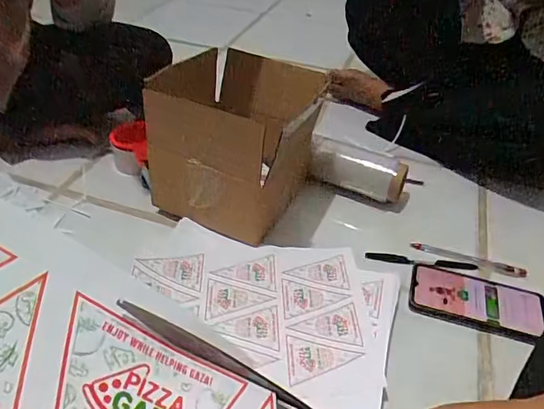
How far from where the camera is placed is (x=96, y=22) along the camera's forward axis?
73.6 centimetres

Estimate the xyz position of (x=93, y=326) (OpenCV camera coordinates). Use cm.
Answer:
(-5.3, 3.6, 13.9)

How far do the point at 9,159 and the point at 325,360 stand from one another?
61.0 cm

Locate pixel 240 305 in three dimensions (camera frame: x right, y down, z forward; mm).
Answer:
(-38, 121, 555)

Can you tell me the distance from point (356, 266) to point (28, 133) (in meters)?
0.574

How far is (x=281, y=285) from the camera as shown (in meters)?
0.582

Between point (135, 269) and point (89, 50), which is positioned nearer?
point (135, 269)

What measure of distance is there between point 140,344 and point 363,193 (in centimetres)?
60.6

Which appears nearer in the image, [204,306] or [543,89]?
[204,306]

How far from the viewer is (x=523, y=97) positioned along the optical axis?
2.749ft

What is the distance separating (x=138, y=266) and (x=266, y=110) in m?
0.317

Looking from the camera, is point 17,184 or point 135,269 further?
point 17,184

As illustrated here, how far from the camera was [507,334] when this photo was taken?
54.6 cm

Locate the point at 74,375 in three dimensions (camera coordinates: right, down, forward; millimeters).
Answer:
(-55, 47, 129)

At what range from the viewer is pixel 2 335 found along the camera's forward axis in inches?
4.82

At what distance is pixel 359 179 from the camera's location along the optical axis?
0.713 m

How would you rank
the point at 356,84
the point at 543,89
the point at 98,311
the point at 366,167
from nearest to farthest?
the point at 98,311, the point at 366,167, the point at 543,89, the point at 356,84

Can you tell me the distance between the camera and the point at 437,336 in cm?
56.4

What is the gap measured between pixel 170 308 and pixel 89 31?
1.572 feet

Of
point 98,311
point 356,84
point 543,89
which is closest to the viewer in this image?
point 98,311

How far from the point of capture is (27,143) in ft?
2.527

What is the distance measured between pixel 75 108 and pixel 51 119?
0.043 meters

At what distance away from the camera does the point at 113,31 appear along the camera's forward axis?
2.465 ft
